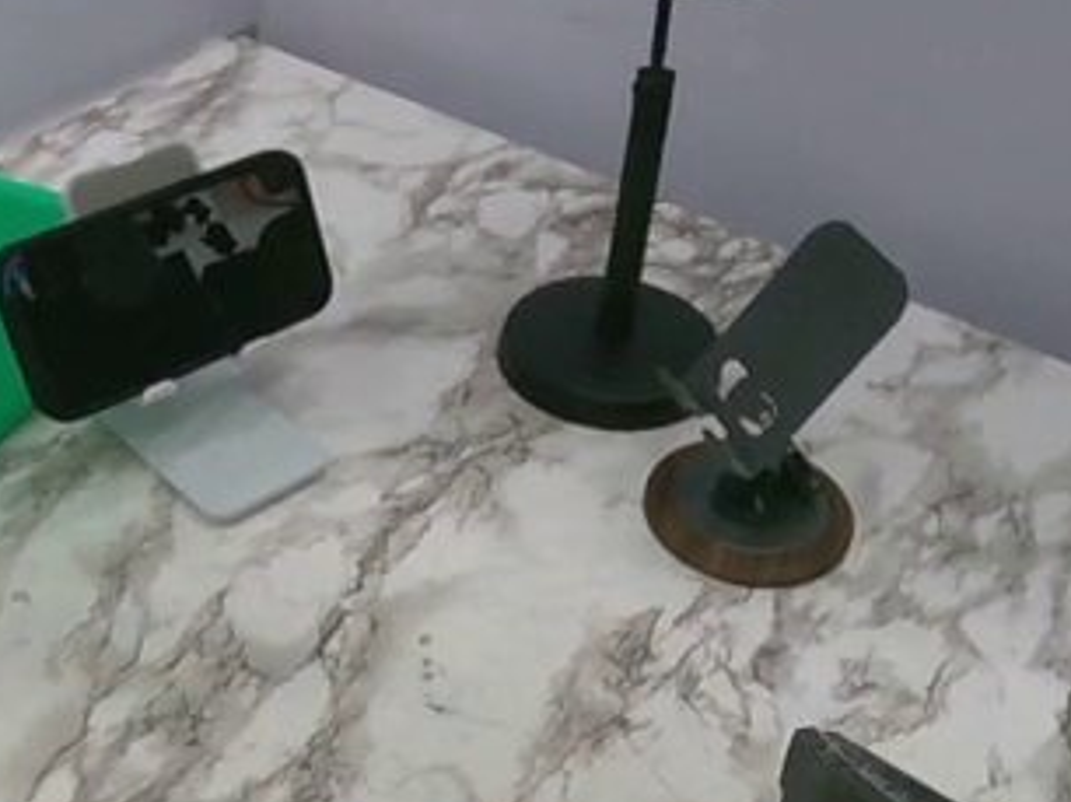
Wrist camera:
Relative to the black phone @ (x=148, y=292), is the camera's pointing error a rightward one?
yes
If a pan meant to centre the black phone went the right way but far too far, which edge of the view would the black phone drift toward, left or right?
right
